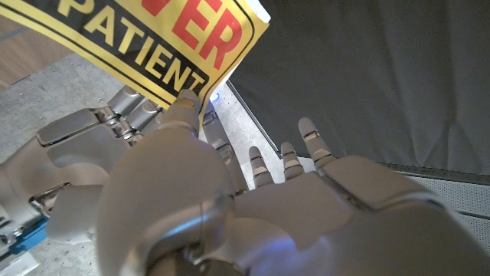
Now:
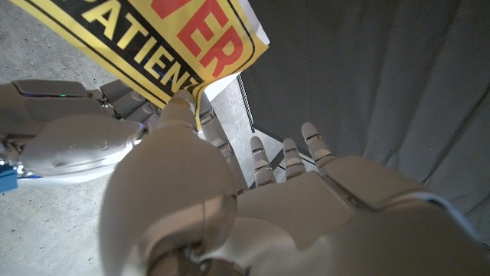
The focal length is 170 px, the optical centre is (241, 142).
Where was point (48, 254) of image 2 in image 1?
out of view
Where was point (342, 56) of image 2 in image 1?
[340, 52]
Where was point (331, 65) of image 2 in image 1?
[333, 65]
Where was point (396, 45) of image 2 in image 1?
[392, 17]
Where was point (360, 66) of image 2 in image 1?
[362, 53]
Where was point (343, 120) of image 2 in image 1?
[370, 112]
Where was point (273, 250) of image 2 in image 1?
moved
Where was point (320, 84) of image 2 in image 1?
[329, 87]
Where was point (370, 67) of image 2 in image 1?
[374, 49]
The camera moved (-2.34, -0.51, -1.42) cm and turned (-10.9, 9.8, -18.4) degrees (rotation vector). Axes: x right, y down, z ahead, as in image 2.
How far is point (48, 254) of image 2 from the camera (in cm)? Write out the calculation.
Same point in image 1: out of view, so can't triangulate
Depth ≈ 62.4 cm
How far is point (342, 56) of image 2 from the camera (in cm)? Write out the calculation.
Same point in image 1: (340, 52)
Lens distortion: small, but non-square pixels can throw off triangulation
Depth ≈ 46.7 cm
